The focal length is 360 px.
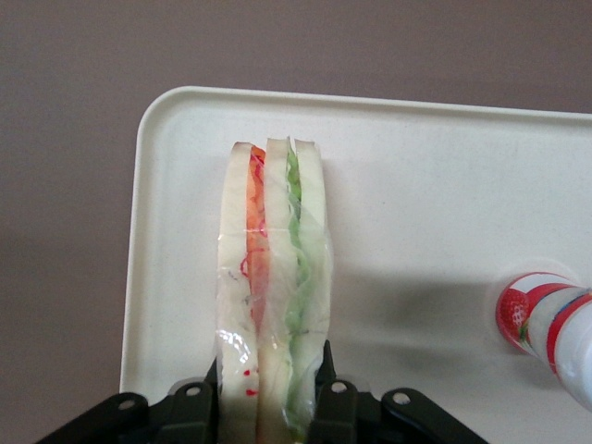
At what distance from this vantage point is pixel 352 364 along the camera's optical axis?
0.737ft

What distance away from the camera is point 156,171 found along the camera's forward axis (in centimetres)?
23.1

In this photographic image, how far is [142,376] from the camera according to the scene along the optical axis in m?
0.238

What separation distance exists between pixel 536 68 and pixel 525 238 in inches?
3.93

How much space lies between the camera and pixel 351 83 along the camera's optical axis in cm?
22.1

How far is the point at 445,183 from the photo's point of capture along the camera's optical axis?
0.215 metres

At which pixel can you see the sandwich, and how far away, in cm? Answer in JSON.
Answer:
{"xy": [273, 305], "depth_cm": 12.5}

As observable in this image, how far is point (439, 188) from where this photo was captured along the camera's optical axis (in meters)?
0.216

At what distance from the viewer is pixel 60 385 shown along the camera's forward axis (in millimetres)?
251

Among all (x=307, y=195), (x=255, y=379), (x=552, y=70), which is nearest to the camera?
(x=255, y=379)

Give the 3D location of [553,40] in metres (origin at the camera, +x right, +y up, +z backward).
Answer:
(0.148, 0.109, -0.208)

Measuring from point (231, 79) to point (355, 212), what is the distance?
116 mm

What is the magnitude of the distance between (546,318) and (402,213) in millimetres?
90

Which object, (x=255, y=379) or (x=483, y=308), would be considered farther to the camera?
(x=483, y=308)

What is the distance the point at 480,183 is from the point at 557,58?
0.084m

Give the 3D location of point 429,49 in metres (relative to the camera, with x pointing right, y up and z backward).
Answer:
(0.079, 0.107, -0.215)

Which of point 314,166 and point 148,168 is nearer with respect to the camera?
point 314,166

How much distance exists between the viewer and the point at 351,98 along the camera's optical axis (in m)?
0.212
